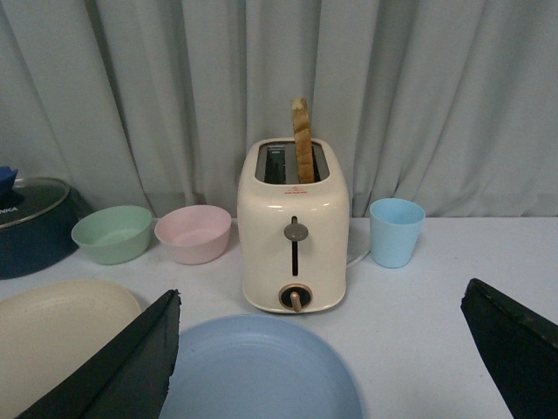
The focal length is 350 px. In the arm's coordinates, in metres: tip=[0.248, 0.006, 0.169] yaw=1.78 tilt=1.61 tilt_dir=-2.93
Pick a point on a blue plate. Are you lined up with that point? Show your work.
Blue plate: pixel (248, 366)
Going straight down, the gripper lands: below the picture
Offset right in the picture ≈ -0.048 m
Offset up in the picture ≈ 0.169 m
Picture right, in the arm's axes = (cos(yaw), sin(yaw)) = (cos(1.78), sin(1.78)) = (-0.208, 0.978)
Picture up, in the arm's axes = (-sin(yaw), cos(yaw)) = (-0.978, -0.208)
Move = offset right × picture right + offset up × picture up = -0.048 × (-0.208, 0.978) + 0.169 × (-0.978, -0.208) = (-0.155, -0.082) m
Goal = tip + move = (0.248, 0.006) + (-0.155, -0.082) = (0.093, -0.076) m
Distance to move = √((-0.155)² + (-0.082)²) = 0.175 m
Lined up (within 0.02 m)? 0.175 ≥ 0.02, so no
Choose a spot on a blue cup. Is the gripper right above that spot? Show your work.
Blue cup: pixel (402, 226)
Going straight down, the gripper lands: below the picture
Offset right in the picture ≈ 0.147 m
Offset up in the picture ≈ 0.317 m
Picture right, in the arm's axes = (cos(yaw), sin(yaw)) = (cos(1.78), sin(1.78)) = (-0.208, 0.978)
Picture up, in the arm's axes = (-sin(yaw), cos(yaw)) = (-0.978, -0.208)
Move = offset right × picture right + offset up × picture up = 0.147 × (-0.208, 0.978) + 0.317 × (-0.978, -0.208) = (-0.341, 0.078) m
Goal = tip + move = (0.248, 0.006) + (-0.341, 0.078) = (-0.093, 0.084) m
Distance to move = √((-0.341)² + 0.078²) = 0.350 m
Lined up (within 0.02 m)? 0.350 ≥ 0.02, so no
